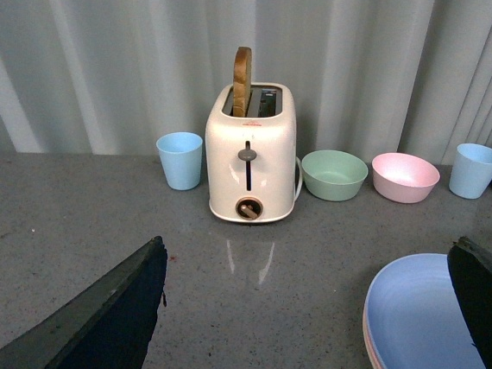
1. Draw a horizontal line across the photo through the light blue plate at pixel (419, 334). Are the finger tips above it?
Yes.
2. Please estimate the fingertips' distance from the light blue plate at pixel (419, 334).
354 mm from the fingertips.
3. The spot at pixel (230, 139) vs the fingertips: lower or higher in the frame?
The spot at pixel (230, 139) is higher in the frame.
